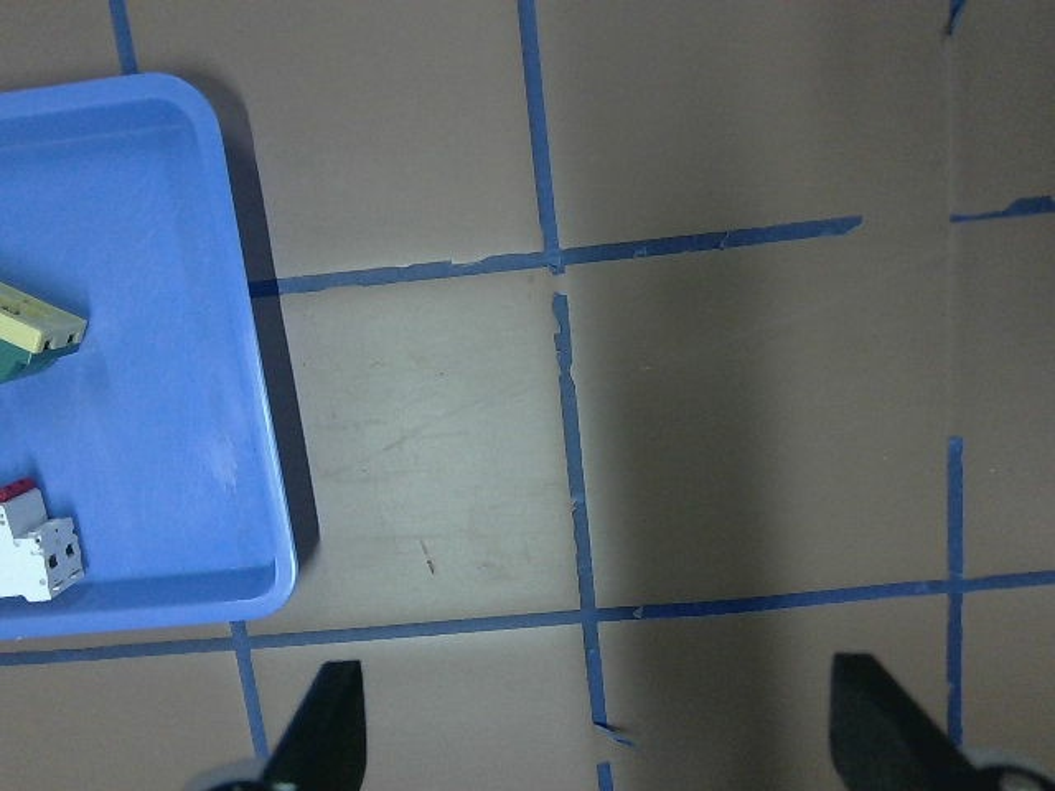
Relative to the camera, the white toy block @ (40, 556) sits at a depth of 48.0 cm.
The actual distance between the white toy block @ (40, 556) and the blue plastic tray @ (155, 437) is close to 10.0 cm.
